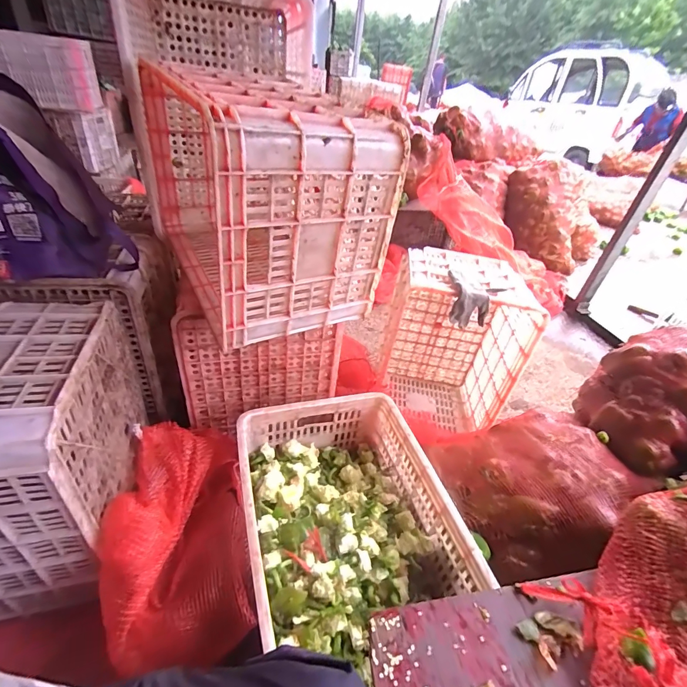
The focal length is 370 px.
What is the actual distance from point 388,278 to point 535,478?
1.215 meters

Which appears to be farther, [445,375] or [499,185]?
[499,185]

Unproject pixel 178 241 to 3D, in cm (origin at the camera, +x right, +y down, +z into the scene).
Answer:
(-38.2, -23.6, 85.2)

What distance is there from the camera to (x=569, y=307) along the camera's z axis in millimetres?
1861

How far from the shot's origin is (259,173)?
44.5 centimetres

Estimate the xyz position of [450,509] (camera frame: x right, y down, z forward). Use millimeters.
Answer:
(195, 303, 671)

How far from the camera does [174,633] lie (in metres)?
0.561

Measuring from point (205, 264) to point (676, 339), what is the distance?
1044 mm

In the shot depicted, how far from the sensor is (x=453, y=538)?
0.643 meters

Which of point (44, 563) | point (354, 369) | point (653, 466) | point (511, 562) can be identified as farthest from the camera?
point (354, 369)

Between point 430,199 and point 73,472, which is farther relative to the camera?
point 430,199

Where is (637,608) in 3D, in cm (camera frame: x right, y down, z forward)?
(37.3, 33.5, 46.4)

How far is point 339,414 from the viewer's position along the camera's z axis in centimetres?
86.2

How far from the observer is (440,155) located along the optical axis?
1727mm

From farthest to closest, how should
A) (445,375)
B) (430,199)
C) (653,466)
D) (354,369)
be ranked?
(430,199), (445,375), (354,369), (653,466)

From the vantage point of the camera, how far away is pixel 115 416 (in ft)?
2.181

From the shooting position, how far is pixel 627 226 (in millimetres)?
1544

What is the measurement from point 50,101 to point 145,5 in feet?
5.107

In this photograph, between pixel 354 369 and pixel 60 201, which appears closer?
pixel 60 201

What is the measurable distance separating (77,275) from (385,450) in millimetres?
751

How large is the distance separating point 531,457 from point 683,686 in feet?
1.325

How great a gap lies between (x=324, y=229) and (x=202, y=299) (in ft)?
0.989

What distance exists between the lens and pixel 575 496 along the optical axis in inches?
26.77
